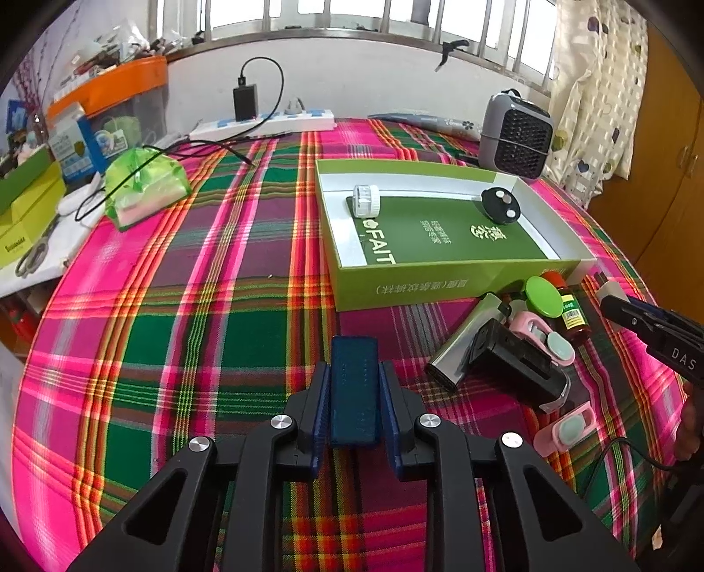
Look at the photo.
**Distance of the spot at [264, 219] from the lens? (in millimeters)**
214 millimeters.

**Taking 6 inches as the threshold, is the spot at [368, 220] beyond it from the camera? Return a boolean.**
True

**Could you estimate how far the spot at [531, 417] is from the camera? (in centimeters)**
12.0 centimeters.

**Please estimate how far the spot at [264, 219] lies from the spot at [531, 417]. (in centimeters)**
24.2 centimeters.

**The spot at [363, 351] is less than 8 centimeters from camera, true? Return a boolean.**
False

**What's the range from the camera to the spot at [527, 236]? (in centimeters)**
23.3 centimeters.

